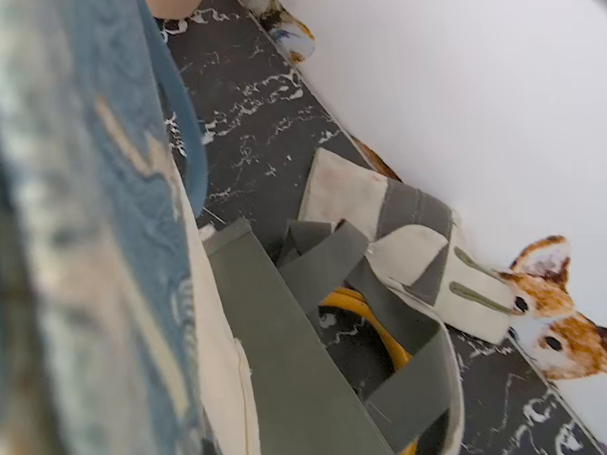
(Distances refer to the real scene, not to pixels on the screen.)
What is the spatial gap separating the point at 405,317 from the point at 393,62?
0.268m

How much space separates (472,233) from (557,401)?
181 millimetres

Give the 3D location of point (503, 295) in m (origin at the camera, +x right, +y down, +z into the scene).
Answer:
(0.205, 0.067, 0.575)

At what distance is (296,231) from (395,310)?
0.117 meters

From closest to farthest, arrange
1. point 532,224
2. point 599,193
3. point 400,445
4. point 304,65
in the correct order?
point 400,445
point 599,193
point 532,224
point 304,65

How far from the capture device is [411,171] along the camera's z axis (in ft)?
1.976

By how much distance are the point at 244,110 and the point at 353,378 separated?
292 millimetres

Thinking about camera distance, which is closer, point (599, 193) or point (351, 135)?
point (599, 193)

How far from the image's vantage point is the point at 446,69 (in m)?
0.525

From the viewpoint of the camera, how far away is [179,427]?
2.48 inches

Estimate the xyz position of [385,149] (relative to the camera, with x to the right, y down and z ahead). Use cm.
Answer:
(9.3, -9.2, 61.0)

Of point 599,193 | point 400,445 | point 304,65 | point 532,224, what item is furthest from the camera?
point 304,65

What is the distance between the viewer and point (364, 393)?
0.459 metres

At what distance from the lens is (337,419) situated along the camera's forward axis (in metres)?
0.370

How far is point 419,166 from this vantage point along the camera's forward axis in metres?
0.593

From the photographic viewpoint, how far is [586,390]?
1.954 ft

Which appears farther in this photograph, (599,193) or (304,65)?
(304,65)

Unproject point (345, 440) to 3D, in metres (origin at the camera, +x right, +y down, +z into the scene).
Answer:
(0.026, 0.147, 0.367)

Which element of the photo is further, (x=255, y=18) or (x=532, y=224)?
(x=255, y=18)

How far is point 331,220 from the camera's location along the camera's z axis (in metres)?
0.506

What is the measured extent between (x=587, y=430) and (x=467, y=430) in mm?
181

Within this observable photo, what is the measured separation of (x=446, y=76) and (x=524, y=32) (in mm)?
77

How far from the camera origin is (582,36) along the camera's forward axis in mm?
452
